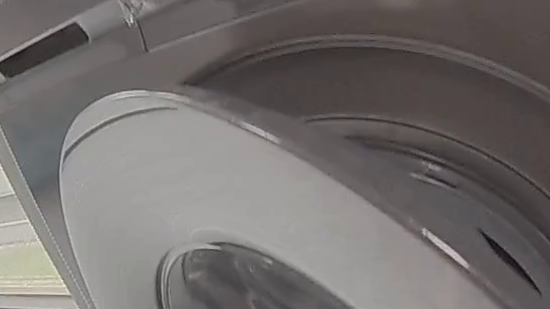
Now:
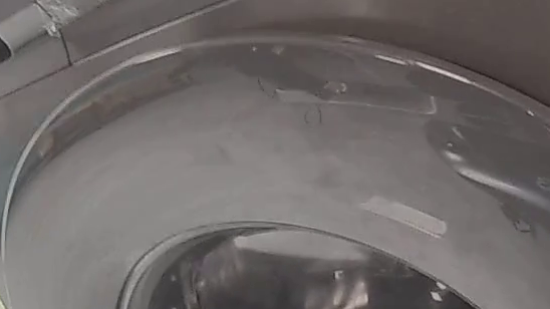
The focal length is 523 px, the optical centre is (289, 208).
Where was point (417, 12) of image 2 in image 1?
[453, 18]
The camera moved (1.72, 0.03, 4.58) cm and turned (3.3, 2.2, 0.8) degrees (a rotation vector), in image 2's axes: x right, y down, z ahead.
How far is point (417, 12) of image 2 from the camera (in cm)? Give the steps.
Same point in image 1: (453, 18)
Lens distortion: too large to triangulate
Depth ≈ 19.9 cm
